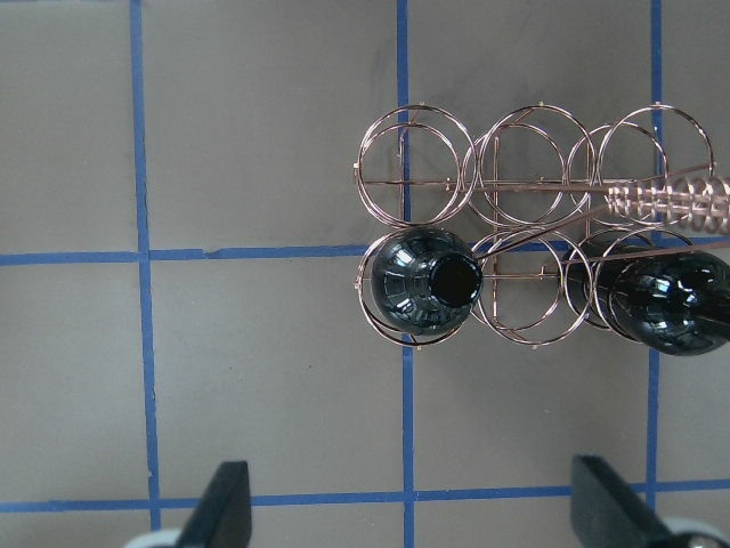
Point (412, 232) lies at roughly 346 mm from the camera.
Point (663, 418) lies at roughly 510 mm from the camera.
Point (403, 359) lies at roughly 501 mm from the camera.
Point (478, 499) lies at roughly 512 mm from the camera.
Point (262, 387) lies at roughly 500 mm from the camera.
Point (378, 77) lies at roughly 484 mm from the camera.
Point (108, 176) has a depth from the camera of 484 mm.
